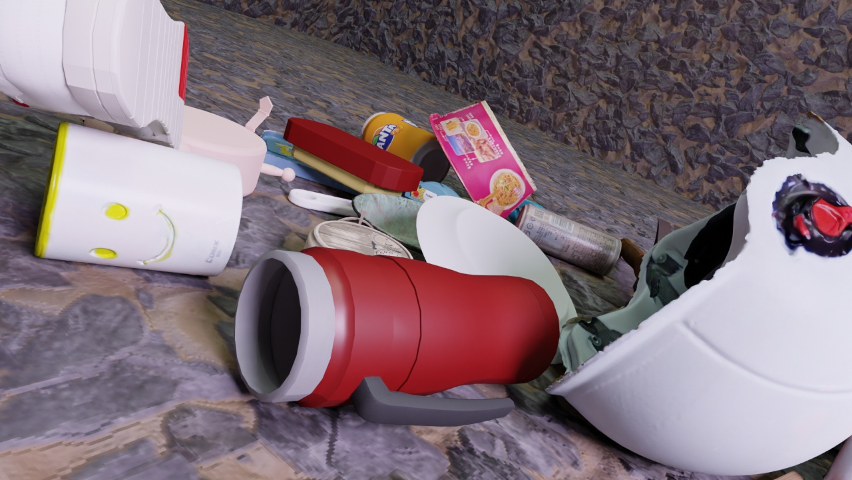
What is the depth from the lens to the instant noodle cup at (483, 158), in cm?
81.6
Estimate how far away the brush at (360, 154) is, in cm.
69.9
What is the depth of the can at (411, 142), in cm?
91.1
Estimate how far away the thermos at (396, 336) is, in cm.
36.6
